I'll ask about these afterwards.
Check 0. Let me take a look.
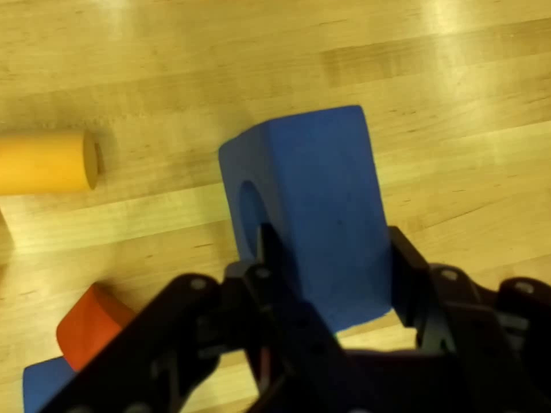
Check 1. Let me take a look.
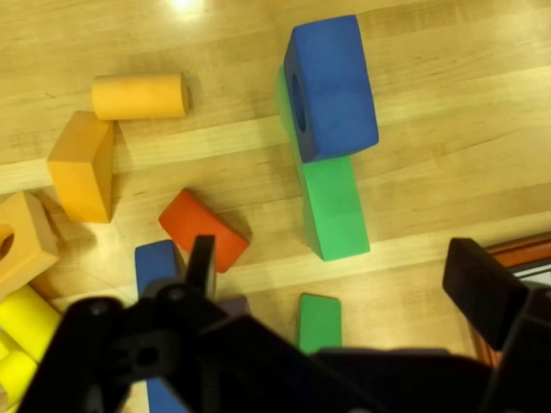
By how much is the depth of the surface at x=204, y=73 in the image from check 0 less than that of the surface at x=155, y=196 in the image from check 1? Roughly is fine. 10cm
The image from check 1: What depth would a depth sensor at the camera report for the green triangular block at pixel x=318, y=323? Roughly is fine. 37cm
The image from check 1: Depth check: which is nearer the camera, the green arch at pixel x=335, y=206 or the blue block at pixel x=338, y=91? the blue block
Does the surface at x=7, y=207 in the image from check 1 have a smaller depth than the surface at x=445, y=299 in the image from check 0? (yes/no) no
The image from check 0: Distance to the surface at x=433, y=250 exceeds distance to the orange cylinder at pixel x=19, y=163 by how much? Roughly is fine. 10cm
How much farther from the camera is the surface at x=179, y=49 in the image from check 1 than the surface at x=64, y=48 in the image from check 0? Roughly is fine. 12cm
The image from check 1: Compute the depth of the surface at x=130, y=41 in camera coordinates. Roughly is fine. 38cm
